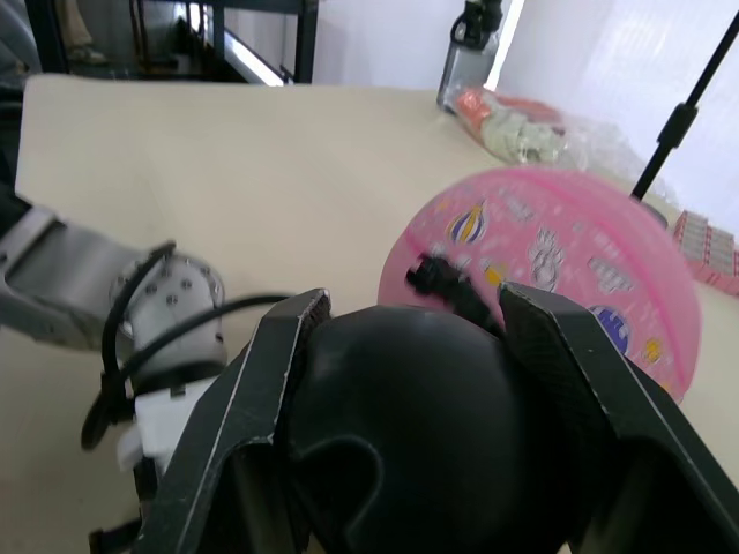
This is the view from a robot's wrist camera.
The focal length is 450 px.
Question: Can you tell how far the spot at [215, 328] is from the camera?
Options: 39.3 cm | 61.2 cm | 25.2 cm | 95.3 cm
Answer: 25.2 cm

Question: In this image, which is closer: the spot at [580, 386] or the spot at [31, 80]?
Options: the spot at [31, 80] | the spot at [580, 386]
Answer: the spot at [580, 386]

Question: Estimate the distance from the camera to the spot at [640, 247].
Options: 68.0 cm | 38.0 cm | 21.2 cm | 121.8 cm
Answer: 21.2 cm

Question: Which is nearer in depth, the black handle near [403, 428] or the spot at [637, 115]?
Options: the spot at [637, 115] | the black handle near [403, 428]
Answer: the black handle near [403, 428]

